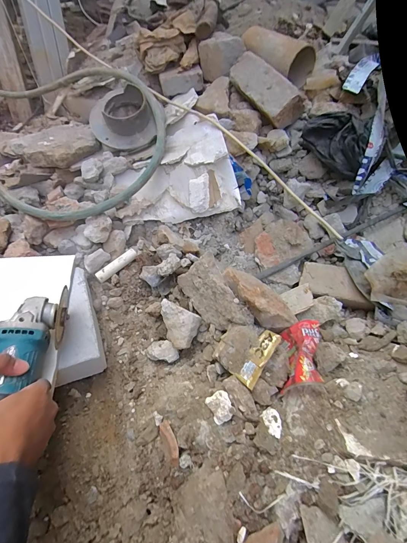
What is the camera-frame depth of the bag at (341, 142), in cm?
61.8
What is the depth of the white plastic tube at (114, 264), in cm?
58.6
